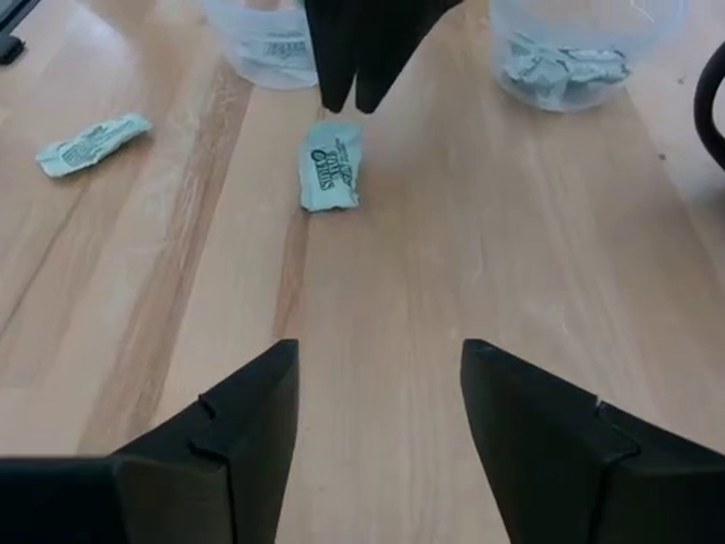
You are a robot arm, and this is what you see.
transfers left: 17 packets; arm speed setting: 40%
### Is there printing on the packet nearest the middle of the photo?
Yes, it has dark printing on it.

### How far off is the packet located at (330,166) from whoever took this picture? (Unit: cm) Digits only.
25.3

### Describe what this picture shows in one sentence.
A dark gripper is held over a light wooden table with small pale green wrapped packets on it, two clear plastic containers holding more of them, and another pair of dark gripper tips at the top.

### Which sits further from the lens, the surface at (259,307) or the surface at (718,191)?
surface at (718,191)

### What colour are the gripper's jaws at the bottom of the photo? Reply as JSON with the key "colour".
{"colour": "black"}

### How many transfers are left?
17 packets

